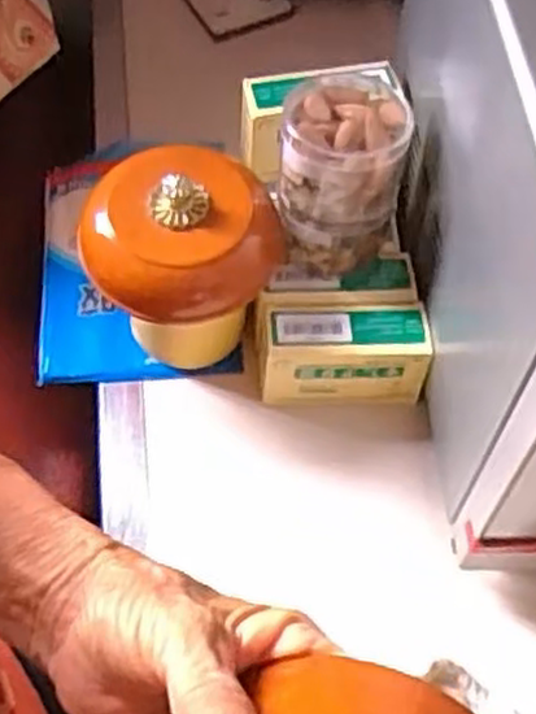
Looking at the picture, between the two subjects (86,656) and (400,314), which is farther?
(400,314)

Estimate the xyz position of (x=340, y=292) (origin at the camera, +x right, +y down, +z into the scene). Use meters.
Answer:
(0.048, -0.043, 0.623)

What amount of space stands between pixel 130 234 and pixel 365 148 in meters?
0.15

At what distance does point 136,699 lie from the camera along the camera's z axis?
0.31m

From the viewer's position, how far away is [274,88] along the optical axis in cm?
62.4

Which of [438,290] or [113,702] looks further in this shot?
[438,290]

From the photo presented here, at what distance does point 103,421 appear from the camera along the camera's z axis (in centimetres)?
65.7

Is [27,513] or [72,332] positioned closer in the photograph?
[27,513]

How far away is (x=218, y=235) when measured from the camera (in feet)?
1.81

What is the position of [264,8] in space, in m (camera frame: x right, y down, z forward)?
(-0.002, -0.336, 0.870)

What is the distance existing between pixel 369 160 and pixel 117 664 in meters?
0.33

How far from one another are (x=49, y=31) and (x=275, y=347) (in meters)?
0.31

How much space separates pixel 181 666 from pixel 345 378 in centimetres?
36.2

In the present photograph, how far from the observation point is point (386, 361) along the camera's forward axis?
0.61 m

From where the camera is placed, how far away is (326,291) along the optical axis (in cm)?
62.3

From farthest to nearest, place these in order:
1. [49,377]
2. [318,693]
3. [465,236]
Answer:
1. [49,377]
2. [465,236]
3. [318,693]

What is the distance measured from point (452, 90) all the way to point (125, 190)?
230 millimetres

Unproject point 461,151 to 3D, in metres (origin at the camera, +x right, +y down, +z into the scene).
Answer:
(0.113, -0.121, 0.547)

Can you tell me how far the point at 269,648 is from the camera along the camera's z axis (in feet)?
1.01

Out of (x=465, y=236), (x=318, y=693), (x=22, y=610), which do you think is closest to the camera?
(x=318, y=693)

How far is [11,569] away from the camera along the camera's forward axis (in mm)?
335

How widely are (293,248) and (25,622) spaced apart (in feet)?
1.10

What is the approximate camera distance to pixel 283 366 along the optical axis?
1.992ft
